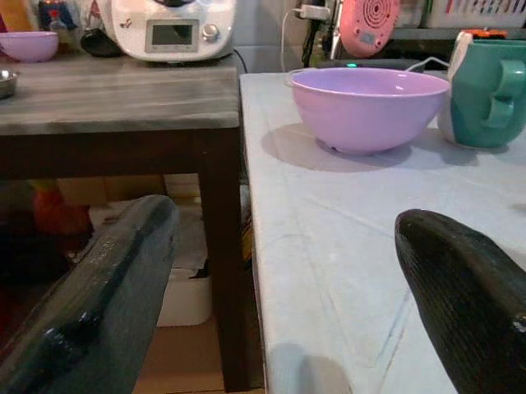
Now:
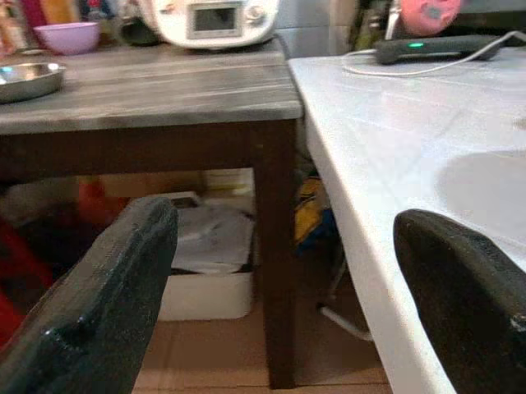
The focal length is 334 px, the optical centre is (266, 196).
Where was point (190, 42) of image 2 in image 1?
[147, 55]
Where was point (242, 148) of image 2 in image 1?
[186, 154]
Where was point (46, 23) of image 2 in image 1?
[4, 30]
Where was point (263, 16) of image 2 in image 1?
[218, 33]
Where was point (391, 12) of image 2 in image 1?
[334, 35]
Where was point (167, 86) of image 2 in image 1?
[119, 96]
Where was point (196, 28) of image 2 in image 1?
[153, 42]
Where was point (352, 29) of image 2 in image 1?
[304, 48]
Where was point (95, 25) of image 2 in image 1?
[54, 34]
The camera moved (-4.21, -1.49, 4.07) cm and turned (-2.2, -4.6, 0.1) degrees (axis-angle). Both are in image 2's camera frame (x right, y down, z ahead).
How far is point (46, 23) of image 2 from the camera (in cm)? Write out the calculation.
Same point in image 1: (4, 30)
Lens distortion: small
Corrected for the turn = (4, 30) rotated by (2.2, 4.6, -0.1) degrees = (40, 24)
Shift in x = 40 - 46 = -6 px, too small to triangulate
Depth by eye ≈ 87.8 cm
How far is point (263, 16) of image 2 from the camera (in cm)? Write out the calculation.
Same point in image 1: (218, 33)
Lens distortion: small
Corrected for the turn = (218, 33) rotated by (2.2, 4.6, -0.1) degrees = (244, 18)
Shift in x = 244 - 263 = -19 px
Pixels from centre = 244 - 266 = -22 px
Depth = (focal length * move right - pixels from centre * move ahead) / shift = (334 * (-4.21) - (-22) * 4.07) / (-19) = (-1406.14 - (-89.54)) / (-19) = -1316.6 / (-19) = 69.3 cm
